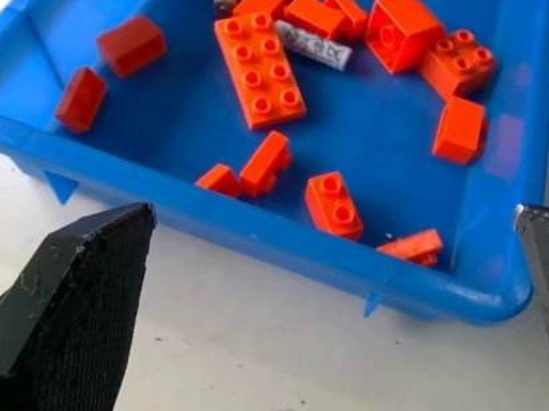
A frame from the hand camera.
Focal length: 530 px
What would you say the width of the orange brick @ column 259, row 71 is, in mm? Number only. 29
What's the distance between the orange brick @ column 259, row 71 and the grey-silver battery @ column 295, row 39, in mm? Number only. 34
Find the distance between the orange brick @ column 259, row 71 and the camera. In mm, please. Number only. 262
